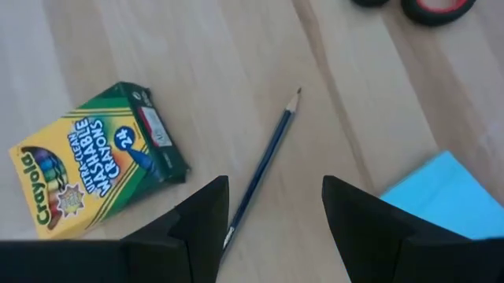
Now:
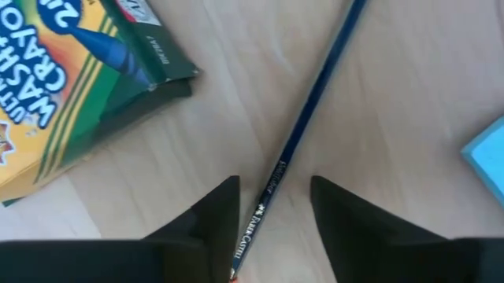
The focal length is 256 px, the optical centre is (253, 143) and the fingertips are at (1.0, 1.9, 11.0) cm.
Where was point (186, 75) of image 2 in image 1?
[181, 172]
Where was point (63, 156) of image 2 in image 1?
[107, 213]
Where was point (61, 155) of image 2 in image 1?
[106, 212]
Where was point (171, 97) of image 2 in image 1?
[172, 183]
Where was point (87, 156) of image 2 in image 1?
[119, 215]
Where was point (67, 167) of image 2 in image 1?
[106, 221]
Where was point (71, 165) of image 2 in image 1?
[108, 219]
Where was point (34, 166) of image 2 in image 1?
[90, 217]
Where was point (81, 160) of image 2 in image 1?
[115, 216]
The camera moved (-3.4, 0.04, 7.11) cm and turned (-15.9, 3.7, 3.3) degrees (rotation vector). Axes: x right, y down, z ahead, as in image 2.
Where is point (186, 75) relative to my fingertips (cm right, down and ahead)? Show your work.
Match in image 1: (181, 172)
Lens distortion: small
Corrected for the turn = (181, 172) rotated by (15.9, -3.7, -3.3) degrees = (162, 105)
Parallax in y = 105 - 75 = 30 px
Pixels from centre = 105 - 143 = -38 px
Depth = (focal length * move down - pixels from centre * move ahead) / parallax = (256 * 0.04 - (-38) * 7.11) / 30 = (10.24 - (-270.18)) / 30 = 280.42 / 30 = 9.3 cm
Right of the camera = (x - centre x) * depth / focal length = (186 - 253) * 9.3 / 256 = -2.4 cm
Down from the camera = (y - centre y) * depth / focal length = (75 - 143) * 9.3 / 256 = -2.5 cm
From the fingertips = (right, down, depth) - fingertips = (-2.4, -2.5, 9.3) - (1.0, 1.9, 11.0) = (-3.4, -4.4, -1.7) cm
Between the fingers? no
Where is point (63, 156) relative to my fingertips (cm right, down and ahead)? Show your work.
Match in image 1: (107, 213)
Lens distortion: small
Corrected for the turn = (107, 213) rotated by (15.9, -3.7, -3.3) degrees = (93, 150)
Parallax in x = 93 - 63 = 30 px
Pixels from centre = 93 - 253 = -160 px
Depth = (focal length * move right - pixels from centre * move ahead) / parallax = (256 * (-3.4) - (-160) * 7.11) / 30 = (-870.4 - (-1137.6)) / 30 = 267.2 / 30 = 8.9 cm
Right of the camera = (x - centre x) * depth / focal length = (63 - 253) * 8.9 / 256 = -6.6 cm
Down from the camera = (y - centre y) * depth / focal length = (156 - 143) * 8.9 / 256 = 0.5 cm
From the fingertips = (right, down, depth) - fingertips = (-6.6, 0.5, 8.9) - (1.0, 1.9, 11.0) = (-7.6, -1.4, -2.1) cm
Between the fingers? no
